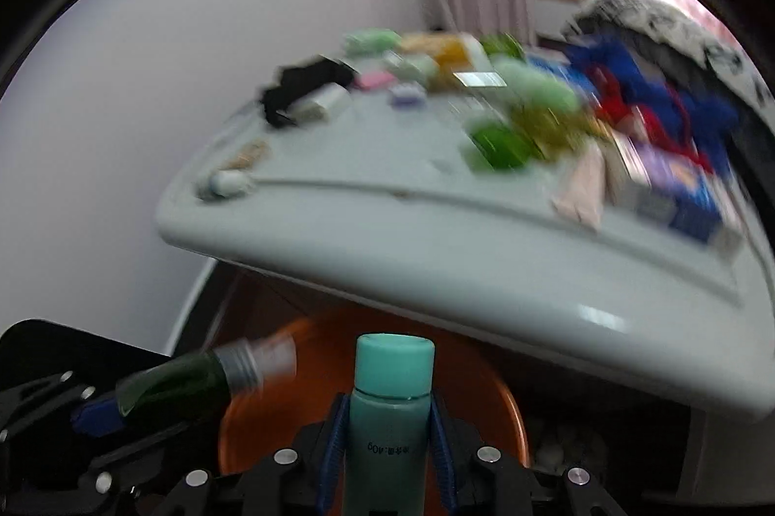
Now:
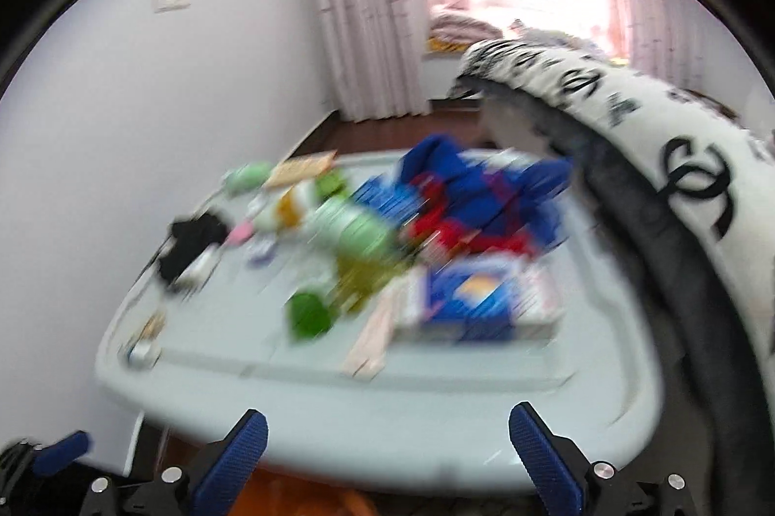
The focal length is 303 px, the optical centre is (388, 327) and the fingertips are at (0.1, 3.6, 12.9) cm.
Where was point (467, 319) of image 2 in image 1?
[684, 205]
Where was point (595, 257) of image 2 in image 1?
[745, 206]
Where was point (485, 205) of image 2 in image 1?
[669, 114]
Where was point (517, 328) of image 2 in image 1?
[716, 234]
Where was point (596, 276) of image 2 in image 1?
[747, 222]
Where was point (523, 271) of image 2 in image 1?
[711, 183]
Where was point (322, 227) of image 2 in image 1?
[507, 72]
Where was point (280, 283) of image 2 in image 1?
[441, 122]
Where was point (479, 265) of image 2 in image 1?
[673, 162]
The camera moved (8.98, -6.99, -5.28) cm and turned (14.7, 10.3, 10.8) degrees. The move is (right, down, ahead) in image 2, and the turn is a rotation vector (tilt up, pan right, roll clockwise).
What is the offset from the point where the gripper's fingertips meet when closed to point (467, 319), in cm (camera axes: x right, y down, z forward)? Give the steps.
Match in image 1: (684, 205)
Lens distortion: too large to triangulate
Depth by eye ≈ 20.0 cm
Right of the camera = (x - centre x) * depth / focal length = (467 - 388) * 20.0 / 303 = 5.2 cm
Down from the camera = (y - centre y) * depth / focal length = (319 - 327) * 20.0 / 303 = -0.5 cm
Offset = (right, down, depth) - fingertips = (5.2, -0.5, 20.0) - (0.1, 3.6, 12.9) = (5.1, -4.1, 7.1) cm
Would closing now pinch that exact spot? no
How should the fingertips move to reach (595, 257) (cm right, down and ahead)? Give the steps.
Match in image 1: (745, 206)
Lens distortion: too large to triangulate
Depth by eye ≈ 24.8 cm
Right of the camera ≈ 21.0 cm
Down from the camera ≈ -7.1 cm
Offset = (right, down, depth) - fingertips = (21.0, -7.1, 24.8) - (0.1, 3.6, 12.9) = (20.9, -10.7, 11.9) cm
Would closing now pinch that exact spot? no
